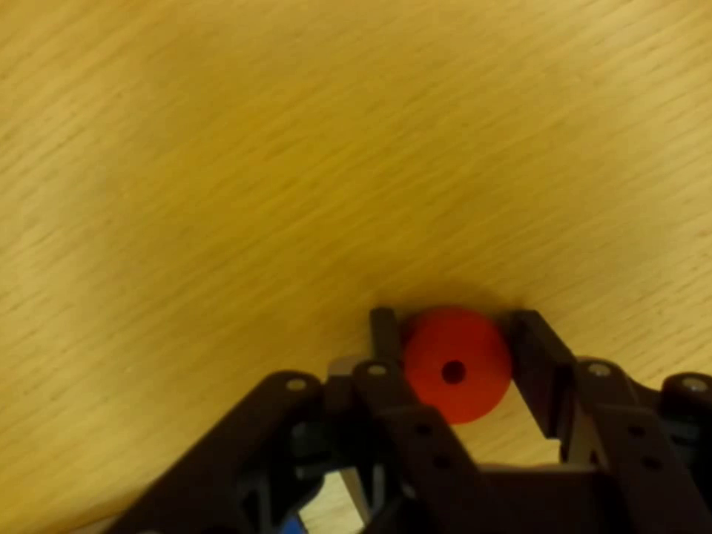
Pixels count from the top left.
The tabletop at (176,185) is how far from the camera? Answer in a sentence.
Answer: From where the picture was taken, the tabletop at (176,185) is about 16.3 cm away.
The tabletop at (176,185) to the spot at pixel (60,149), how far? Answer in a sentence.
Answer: The actual distance between the tabletop at (176,185) and the spot at pixel (60,149) is close to 3.5 cm.
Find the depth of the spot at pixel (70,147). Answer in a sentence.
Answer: From the lens, the spot at pixel (70,147) is about 16.0 cm away.
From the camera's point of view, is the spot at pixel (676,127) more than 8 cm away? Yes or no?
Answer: yes
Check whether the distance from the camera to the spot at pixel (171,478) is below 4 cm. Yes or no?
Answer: no
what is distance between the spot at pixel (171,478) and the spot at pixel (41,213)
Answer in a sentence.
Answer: In the real scene, the spot at pixel (171,478) and the spot at pixel (41,213) are separated by 11.1 cm, point to point.
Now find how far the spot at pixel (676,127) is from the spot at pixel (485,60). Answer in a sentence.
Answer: The real-world distance between the spot at pixel (485,60) and the spot at pixel (676,127) is approximately 6.0 cm.
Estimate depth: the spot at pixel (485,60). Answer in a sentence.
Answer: The range from the camera to the spot at pixel (485,60) is 15.6 cm.
